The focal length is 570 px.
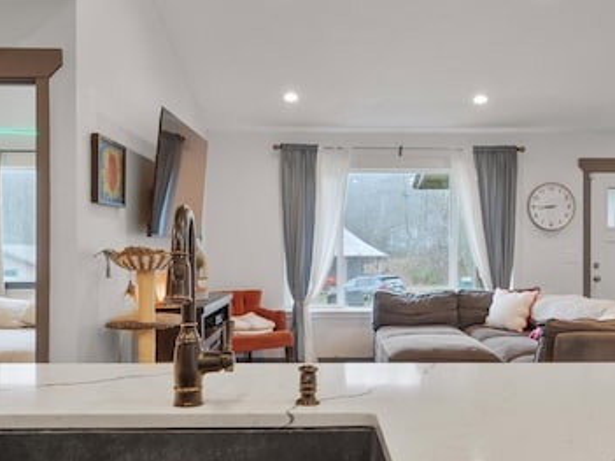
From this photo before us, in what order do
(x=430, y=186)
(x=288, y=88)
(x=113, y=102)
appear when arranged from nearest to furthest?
1. (x=113, y=102)
2. (x=288, y=88)
3. (x=430, y=186)

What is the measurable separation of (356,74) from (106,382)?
148 inches

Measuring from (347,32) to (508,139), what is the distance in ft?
7.50

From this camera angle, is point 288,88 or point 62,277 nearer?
point 62,277

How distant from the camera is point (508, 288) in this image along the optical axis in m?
5.36

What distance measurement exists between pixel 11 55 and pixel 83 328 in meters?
1.27

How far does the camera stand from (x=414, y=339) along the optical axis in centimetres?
422

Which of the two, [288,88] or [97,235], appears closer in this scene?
[97,235]

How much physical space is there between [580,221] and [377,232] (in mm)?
1983

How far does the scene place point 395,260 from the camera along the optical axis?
566 centimetres

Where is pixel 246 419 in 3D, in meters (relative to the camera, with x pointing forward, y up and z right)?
(1.03, -0.35, -0.11)

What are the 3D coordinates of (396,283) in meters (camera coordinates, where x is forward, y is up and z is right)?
(5.62, -0.53, 0.90)

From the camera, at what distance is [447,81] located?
463cm

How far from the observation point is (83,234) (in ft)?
8.84

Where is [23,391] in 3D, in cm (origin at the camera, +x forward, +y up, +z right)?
(120, -34, -59)

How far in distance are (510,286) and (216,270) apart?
287 cm

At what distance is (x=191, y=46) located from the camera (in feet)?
13.9

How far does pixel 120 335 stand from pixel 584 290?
4.33m

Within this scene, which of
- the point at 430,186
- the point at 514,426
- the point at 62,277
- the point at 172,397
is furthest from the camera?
the point at 430,186

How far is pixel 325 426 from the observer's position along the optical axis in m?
1.04

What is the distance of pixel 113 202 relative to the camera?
9.81 feet

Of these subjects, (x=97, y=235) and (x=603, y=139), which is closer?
(x=97, y=235)

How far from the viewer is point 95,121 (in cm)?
284
